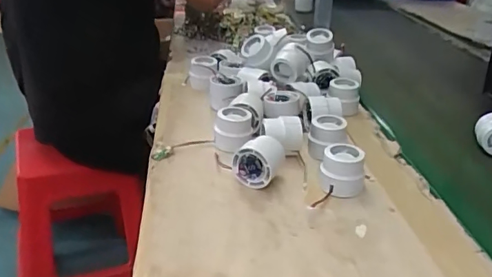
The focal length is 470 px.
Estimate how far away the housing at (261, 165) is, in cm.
59.7
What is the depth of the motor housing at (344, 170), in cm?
58.8
